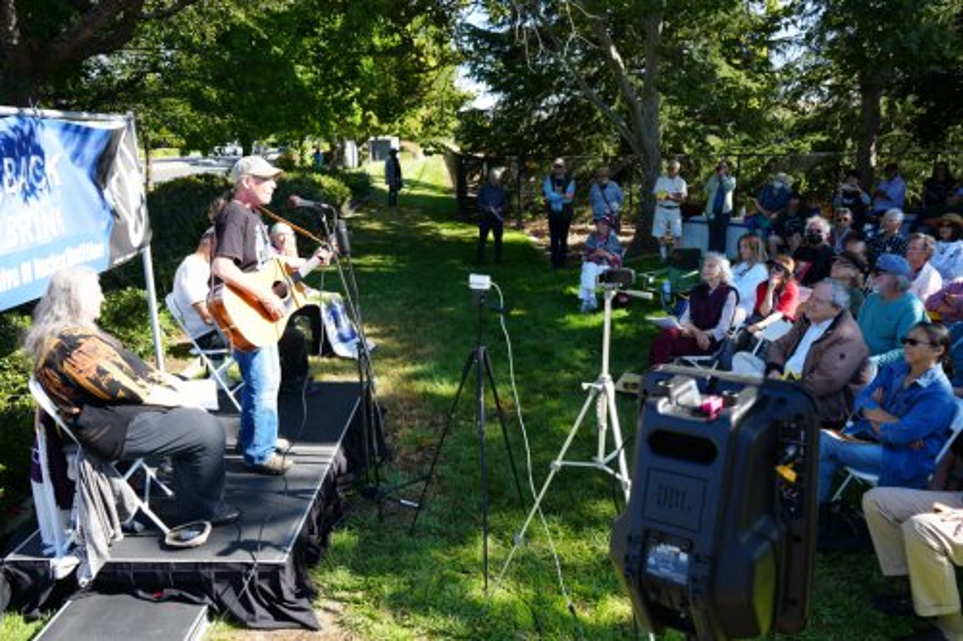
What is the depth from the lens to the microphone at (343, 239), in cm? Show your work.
Edge pixels: (340, 218), (345, 256)
Actual size across the line of sight ≈ 20.4 cm
Apparent size = √((345 - 340)² + (256 - 218)²) = 38 px
Focal length ≈ 790 px
Depth = focal length · actual size / apparent size = 790 · 20.4 / 38 = 424.1 cm
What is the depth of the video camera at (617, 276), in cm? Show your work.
Edge pixels: (599, 275), (634, 282)
Actual size across the line of sight ≈ 17.8 cm
Apparent size = √((634 - 599)² + (282 - 275)²) = 36 px
Depth = focal length · actual size / apparent size = 790 · 17.8 / 36 = 390.6 cm
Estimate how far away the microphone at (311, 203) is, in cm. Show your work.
Edge pixels: (288, 198), (330, 208)
Actual size across the line of sight ≈ 23.6 cm
Apparent size = √((330 - 288)² + (208 - 198)²) = 43 px
Depth = focal length · actual size / apparent size = 790 · 23.6 / 43 = 433.6 cm
